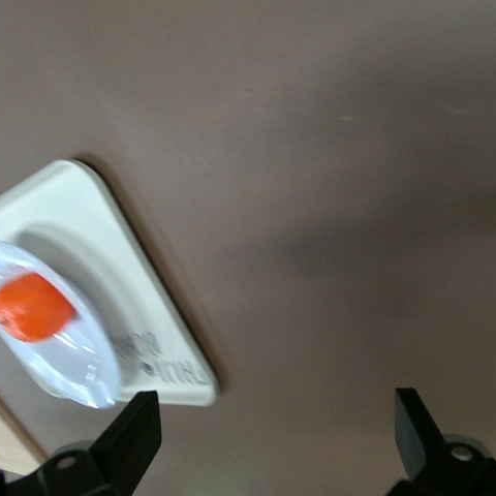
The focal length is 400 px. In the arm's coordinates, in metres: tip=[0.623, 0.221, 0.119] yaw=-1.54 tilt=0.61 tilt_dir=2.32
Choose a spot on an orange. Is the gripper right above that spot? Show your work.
Orange: at (28, 305)
Spot straight below the gripper: (373, 260)
Offset right in the image ≈ -0.343 m
Offset up in the image ≈ -0.113 m
Image right, in the arm's axes = (cos(yaw), sin(yaw)) = (cos(-1.54), sin(-1.54)) = (0.031, -1.000)
Image up, in the arm's axes = (-sin(yaw), cos(yaw)) = (1.000, 0.031)
Move = offset right * image right + offset up * image up = -0.343 * (0.031, -1.000) + (-0.113) * (1.000, 0.031) = (-0.124, 0.339) m
New position = tip + move = (0.623, 0.221) + (-0.124, 0.339) = (0.499, 0.560) m
Distance to move = sqrt((-0.124)^2 + 0.339^2) = 0.361 m
Lined up (within 0.02 m)? 0.361 >= 0.02, so no
